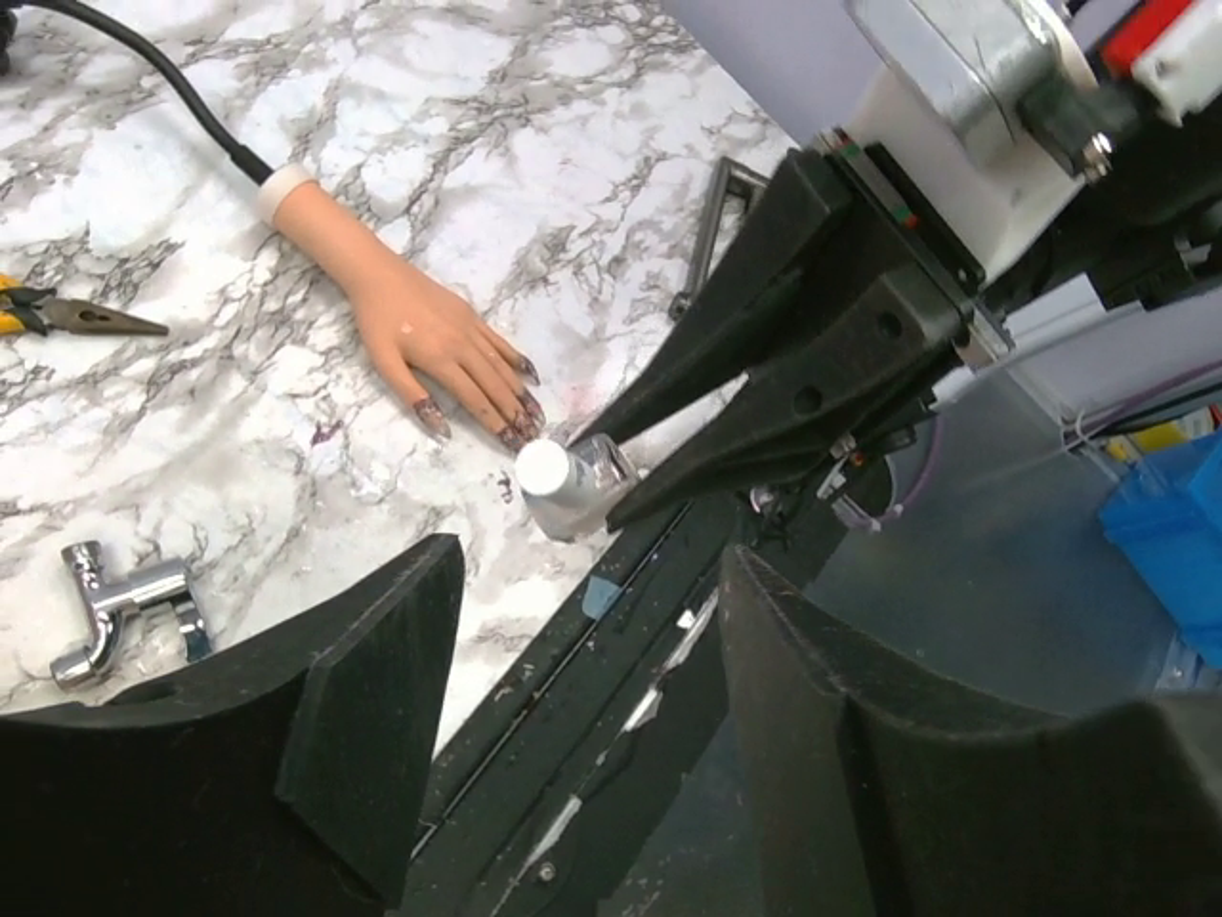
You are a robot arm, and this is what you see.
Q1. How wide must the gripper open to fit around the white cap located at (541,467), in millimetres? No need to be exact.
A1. 15

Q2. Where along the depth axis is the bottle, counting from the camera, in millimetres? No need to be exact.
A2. 214

